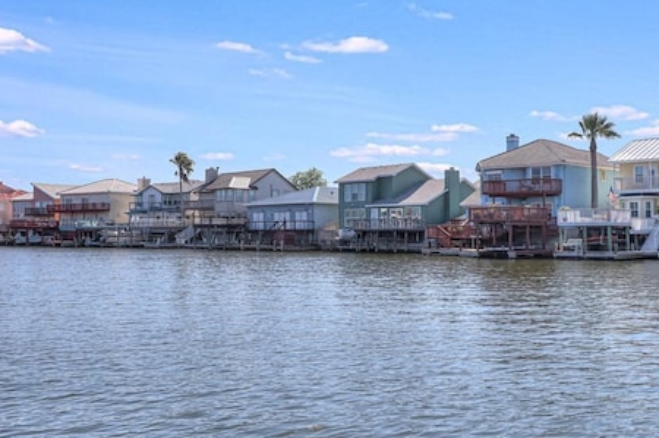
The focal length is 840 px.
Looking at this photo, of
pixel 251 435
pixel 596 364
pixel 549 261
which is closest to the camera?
pixel 251 435

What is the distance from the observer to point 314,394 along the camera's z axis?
15.8 m

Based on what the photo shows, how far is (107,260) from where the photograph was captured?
79.1 m

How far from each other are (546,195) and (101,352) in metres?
57.7

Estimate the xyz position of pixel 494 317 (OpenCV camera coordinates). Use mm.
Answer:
(5329, 3173, 27261)

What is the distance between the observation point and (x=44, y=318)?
96.5 ft

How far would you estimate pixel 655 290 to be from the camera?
35458 mm

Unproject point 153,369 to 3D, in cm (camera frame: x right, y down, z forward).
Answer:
(-389, 333, 1877)

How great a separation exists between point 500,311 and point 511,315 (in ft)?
4.53

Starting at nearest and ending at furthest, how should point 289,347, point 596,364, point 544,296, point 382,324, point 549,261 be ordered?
point 596,364, point 289,347, point 382,324, point 544,296, point 549,261

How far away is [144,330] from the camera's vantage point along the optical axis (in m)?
25.7

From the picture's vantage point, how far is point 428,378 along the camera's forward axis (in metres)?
17.1

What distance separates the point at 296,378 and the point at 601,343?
27.5 ft

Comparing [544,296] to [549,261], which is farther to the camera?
[549,261]

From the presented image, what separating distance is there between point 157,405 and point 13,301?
23.7 meters

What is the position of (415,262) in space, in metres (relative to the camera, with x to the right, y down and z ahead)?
(6.37, 3.26, 62.66)

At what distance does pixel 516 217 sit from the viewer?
67.5 m

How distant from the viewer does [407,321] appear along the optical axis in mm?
26655

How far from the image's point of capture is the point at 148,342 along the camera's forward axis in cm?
2303

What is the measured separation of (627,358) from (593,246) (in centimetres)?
4818

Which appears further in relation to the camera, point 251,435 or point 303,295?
point 303,295

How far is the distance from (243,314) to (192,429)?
16.2 metres

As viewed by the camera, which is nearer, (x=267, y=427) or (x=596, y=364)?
(x=267, y=427)
